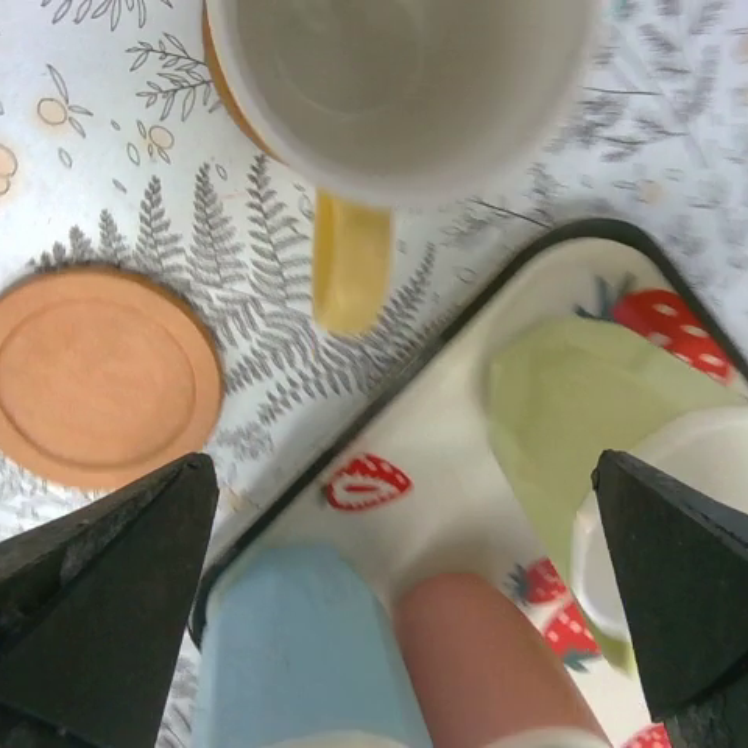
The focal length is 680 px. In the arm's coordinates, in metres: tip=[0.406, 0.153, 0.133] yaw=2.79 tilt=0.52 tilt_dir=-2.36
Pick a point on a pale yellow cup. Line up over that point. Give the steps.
Pale yellow cup: at (404, 97)
Spot straight below the gripper: (330, 301)
Error right in the image ≈ 0.028 m
Error up in the image ≈ 0.074 m
Image right, in the arm's axes = (cos(yaw), sin(yaw)) = (cos(2.79), sin(2.79)) = (-0.939, 0.344)
Image up, in the arm's axes = (-sin(yaw), cos(yaw)) = (-0.344, -0.939)
Move = error right * image right + error up * image up = 0.028 * (-0.939, 0.344) + 0.074 * (-0.344, -0.939) = (-0.052, -0.060) m
Target = tip + move = (0.406, 0.153) + (-0.052, -0.060) = (0.354, 0.093) m
Distance to move = sqrt((-0.052)^2 + (-0.060)^2) = 0.079 m
Lined up already (within 0.02 m)? 0.079 >= 0.02, so no
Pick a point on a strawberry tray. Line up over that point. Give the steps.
Strawberry tray: at (399, 497)
Spot straight below the gripper: (330, 301)
Error right in the image ≈ 0.027 m
Error up in the image ≈ -0.093 m
Image right, in the arm's axes = (cos(yaw), sin(yaw)) = (cos(2.79), sin(2.79)) = (-0.939, 0.344)
Image up, in the arm's axes = (-sin(yaw), cos(yaw)) = (-0.344, -0.939)
Move = error right * image right + error up * image up = 0.027 * (-0.939, 0.344) + (-0.093) * (-0.344, -0.939) = (0.007, 0.097) m
Target = tip + move = (0.406, 0.153) + (0.007, 0.097) = (0.413, 0.250) m
Distance to move = sqrt(0.007^2 + 0.097^2) = 0.097 m
Lined up already (within 0.02 m)? 0.097 >= 0.02, so no
